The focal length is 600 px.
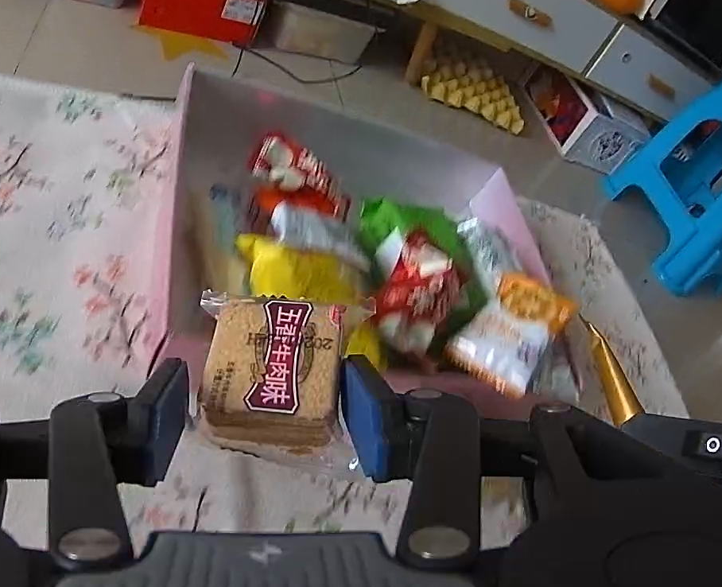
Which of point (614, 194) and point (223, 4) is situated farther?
point (614, 194)

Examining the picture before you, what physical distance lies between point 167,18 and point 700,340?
1365mm

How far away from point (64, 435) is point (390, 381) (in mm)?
197

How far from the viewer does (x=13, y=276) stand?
0.25 meters

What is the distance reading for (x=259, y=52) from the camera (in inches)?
41.57

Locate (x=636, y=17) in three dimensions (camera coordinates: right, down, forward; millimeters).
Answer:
(665, -605, 1158)

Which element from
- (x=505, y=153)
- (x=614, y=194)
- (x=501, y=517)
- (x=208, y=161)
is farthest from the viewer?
(x=614, y=194)

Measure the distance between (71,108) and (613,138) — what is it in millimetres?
1379

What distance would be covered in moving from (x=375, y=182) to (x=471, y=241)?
0.09 m

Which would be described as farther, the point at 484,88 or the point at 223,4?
the point at 484,88

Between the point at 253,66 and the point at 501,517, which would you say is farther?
the point at 253,66

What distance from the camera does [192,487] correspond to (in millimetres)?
237

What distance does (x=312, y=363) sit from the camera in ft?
0.48

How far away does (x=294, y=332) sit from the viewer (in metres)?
0.15

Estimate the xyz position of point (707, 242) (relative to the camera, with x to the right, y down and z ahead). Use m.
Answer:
(0.816, -0.094, 1.210)

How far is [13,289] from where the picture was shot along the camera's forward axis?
0.798ft

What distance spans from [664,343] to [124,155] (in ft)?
3.86

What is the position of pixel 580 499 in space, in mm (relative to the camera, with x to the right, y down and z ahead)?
(30, 27, 72)

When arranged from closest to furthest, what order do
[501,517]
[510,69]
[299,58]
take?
[501,517] < [299,58] < [510,69]

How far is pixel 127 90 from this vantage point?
845 millimetres

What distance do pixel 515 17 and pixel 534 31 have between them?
64 mm

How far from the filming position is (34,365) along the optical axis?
0.23m

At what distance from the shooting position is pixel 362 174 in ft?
1.37
